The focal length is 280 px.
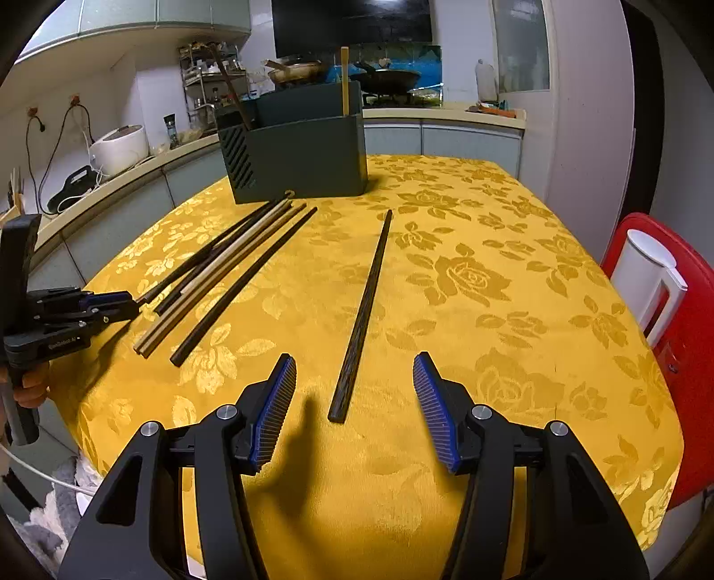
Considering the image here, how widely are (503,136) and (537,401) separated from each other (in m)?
0.99

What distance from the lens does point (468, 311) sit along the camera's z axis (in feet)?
0.57

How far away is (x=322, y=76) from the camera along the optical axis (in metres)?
1.01

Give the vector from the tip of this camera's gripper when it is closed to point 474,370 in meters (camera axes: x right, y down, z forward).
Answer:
(0.065, 0.006, 0.009)

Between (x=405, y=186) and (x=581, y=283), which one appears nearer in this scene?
(x=581, y=283)

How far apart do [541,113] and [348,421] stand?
929 mm

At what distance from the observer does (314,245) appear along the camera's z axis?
0.26m

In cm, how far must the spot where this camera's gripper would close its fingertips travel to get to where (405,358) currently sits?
3.5

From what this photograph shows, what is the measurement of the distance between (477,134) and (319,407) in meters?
1.01

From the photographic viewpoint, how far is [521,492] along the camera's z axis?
0.261ft

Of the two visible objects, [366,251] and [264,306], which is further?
[366,251]

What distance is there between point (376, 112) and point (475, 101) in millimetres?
712

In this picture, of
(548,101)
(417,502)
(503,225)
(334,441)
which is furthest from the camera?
(548,101)

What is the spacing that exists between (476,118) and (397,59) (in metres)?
0.72

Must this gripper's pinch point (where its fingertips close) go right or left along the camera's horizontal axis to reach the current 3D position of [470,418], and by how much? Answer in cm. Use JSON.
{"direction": "right", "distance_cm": 3.4}

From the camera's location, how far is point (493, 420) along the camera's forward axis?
70mm

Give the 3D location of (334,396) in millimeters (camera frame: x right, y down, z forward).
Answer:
(-10, 52, 132)

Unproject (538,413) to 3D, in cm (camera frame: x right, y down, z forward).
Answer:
(9.6, 6.3, 11.0)

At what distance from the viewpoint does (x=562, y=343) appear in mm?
141

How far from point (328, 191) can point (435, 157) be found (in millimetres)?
314

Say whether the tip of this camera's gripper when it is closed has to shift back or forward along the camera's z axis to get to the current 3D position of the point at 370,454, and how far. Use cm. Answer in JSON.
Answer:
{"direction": "back", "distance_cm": 2.1}

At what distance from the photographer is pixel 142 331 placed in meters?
0.18

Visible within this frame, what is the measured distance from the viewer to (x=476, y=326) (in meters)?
0.16

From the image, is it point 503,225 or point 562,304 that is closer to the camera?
point 562,304

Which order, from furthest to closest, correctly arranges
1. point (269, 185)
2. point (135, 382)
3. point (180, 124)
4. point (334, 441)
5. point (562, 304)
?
point (180, 124), point (269, 185), point (562, 304), point (135, 382), point (334, 441)

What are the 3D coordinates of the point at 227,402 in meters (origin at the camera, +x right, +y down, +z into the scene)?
(-0.071, 0.061, 0.133)

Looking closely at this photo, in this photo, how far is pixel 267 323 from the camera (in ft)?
0.59
